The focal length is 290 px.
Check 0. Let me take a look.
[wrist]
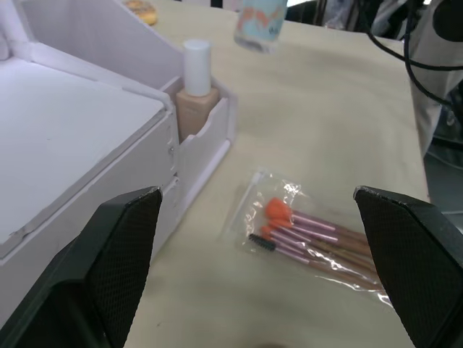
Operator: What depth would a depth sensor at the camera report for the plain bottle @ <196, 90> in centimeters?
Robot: 25.0 centimeters
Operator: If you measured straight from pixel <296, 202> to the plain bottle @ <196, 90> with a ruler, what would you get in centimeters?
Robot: 13.9 centimeters
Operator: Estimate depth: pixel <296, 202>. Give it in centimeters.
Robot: 27.5 centimeters
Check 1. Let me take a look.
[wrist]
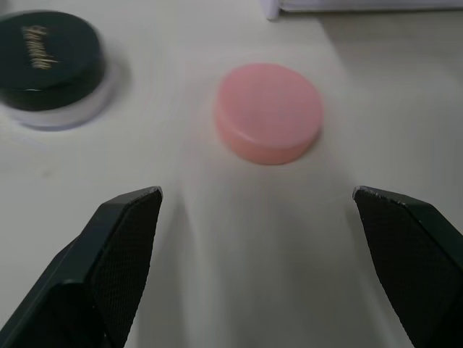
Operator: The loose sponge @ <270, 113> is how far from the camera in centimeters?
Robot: 13.4 centimeters
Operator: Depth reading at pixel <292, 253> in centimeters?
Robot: 11.6 centimeters
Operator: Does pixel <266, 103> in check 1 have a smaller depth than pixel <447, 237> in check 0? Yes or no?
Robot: no
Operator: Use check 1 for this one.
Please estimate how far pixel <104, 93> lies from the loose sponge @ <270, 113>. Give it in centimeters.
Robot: 8.1 centimeters
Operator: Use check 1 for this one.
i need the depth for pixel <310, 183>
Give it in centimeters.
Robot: 13.3 centimeters
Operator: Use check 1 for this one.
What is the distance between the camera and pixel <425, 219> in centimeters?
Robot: 6.9 centimeters
